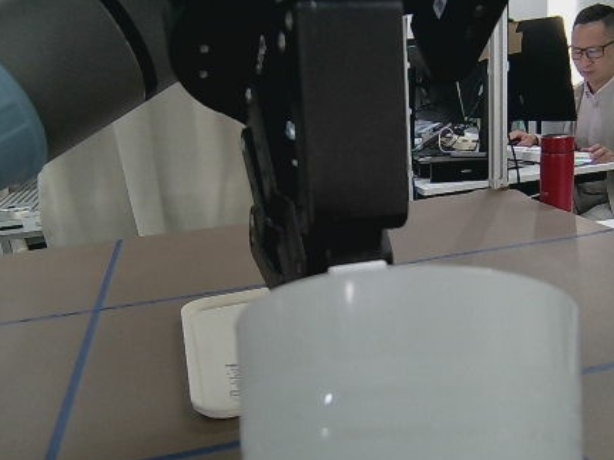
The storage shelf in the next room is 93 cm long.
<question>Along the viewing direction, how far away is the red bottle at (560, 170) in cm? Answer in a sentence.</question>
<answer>The red bottle at (560, 170) is at a depth of 124.5 centimeters.</answer>
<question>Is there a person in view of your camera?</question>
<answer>Yes, in the background</answer>
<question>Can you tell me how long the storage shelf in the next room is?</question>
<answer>93 cm</answer>
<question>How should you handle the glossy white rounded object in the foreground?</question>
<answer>Grip it gently but firmly, since its smooth surface could slip.</answer>
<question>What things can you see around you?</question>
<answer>Gripper, white objects, table, red bottle, curtain, seated man, monitors</answer>
